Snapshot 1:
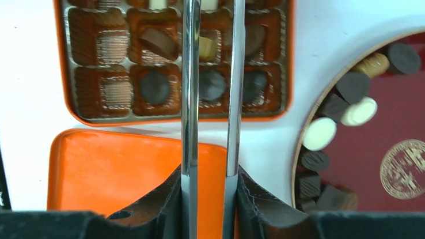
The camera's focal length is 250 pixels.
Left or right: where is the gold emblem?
right
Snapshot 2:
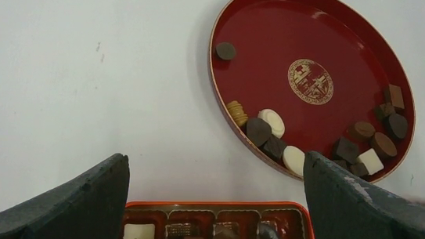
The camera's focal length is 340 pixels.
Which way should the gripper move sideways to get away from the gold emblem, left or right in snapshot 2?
left
